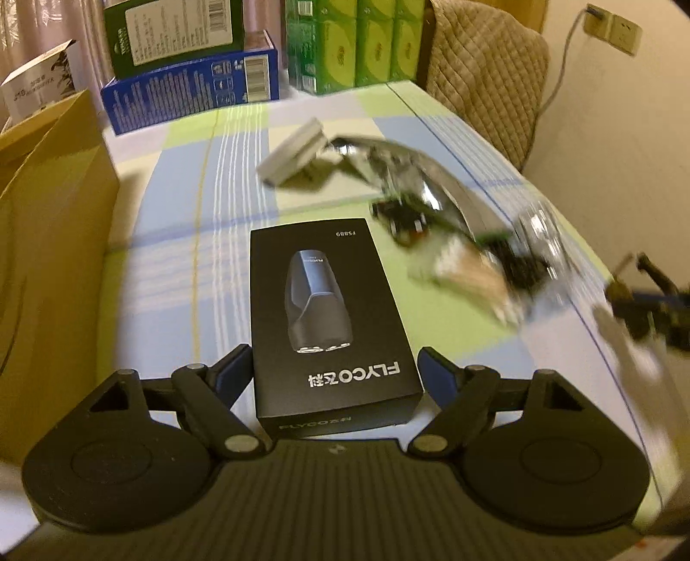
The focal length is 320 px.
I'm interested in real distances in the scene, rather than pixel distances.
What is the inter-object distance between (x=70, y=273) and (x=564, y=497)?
27.2 cm

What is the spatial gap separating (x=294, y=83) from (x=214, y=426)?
1.824ft

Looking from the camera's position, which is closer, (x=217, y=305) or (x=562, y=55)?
(x=217, y=305)

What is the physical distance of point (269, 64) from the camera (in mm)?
396

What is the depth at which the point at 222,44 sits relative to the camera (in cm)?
35.0

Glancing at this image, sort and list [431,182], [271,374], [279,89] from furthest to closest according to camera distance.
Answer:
[279,89]
[431,182]
[271,374]

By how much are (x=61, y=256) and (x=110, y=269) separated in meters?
0.076

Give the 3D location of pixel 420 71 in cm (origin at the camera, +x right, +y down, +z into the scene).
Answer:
(18.4, -44.3, 59.0)

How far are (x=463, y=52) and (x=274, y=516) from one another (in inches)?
31.43

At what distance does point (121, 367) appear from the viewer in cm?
18.2

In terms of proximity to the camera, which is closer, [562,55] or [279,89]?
[279,89]

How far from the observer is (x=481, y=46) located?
21.58 inches

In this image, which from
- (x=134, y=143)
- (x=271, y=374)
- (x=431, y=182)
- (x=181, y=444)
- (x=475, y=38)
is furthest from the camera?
(x=475, y=38)

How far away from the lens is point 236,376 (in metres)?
0.118

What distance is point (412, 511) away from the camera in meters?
0.041

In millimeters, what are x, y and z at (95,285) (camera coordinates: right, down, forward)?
(-200, 10, 212)

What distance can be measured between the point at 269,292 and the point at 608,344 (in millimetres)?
278

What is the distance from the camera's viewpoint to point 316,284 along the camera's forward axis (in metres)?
0.154

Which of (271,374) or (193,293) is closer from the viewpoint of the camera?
(271,374)

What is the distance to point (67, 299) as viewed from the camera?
16.1 centimetres

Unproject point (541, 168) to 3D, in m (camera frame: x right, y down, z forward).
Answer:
(0.614, -0.314, 0.783)

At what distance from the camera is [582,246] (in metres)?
0.276

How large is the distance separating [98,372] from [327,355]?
175 mm
